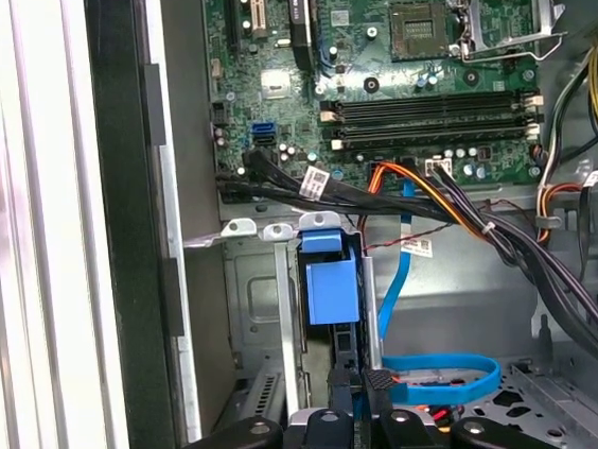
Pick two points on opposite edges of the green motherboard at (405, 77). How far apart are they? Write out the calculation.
True span ≈ 24.4 cm
Opposite edges: (210, 77), (537, 77)
Apparent span = 537 − 210 = 327 px
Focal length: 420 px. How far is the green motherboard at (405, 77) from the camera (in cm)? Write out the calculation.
Depth = focal length × true span / apparent span = 420 × 24.4 / 327 = 31.3 cm
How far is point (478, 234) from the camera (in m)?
0.266
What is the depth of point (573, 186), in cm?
28.6
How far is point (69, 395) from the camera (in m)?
0.343
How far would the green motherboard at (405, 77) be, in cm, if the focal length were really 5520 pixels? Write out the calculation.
Depth = focal length × true span / apparent span = 5520 × 24.4 / 327 = 411.9 cm
